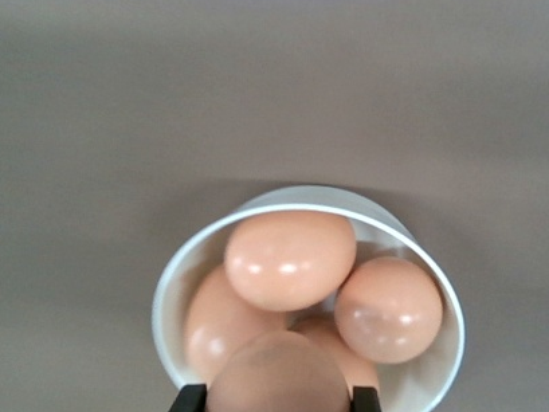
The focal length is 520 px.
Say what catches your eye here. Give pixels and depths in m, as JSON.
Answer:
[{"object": "bowl", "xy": [444, 294], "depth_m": 0.212}]

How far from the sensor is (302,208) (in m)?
0.196

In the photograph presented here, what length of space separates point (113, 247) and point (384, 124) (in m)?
0.140

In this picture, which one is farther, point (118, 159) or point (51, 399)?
point (51, 399)

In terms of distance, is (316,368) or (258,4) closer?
(316,368)

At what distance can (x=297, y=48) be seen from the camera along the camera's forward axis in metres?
0.202

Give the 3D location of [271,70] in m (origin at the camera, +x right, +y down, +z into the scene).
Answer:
(-0.001, -0.053, 0.207)

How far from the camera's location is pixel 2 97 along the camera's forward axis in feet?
0.753

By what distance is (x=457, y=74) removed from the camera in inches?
7.71

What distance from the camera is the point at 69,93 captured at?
224mm

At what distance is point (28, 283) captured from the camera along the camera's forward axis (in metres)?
0.271

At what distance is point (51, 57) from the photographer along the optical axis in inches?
8.61

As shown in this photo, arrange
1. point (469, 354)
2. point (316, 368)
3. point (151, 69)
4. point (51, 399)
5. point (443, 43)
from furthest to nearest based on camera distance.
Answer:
point (51, 399), point (469, 354), point (151, 69), point (443, 43), point (316, 368)

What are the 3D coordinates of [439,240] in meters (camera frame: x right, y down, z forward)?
(0.074, 0.015, 0.226)

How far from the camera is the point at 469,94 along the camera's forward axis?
7.80 inches

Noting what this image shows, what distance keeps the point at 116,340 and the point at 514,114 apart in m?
0.223

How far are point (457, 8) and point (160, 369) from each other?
22.7cm

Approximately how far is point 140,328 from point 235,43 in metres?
0.153
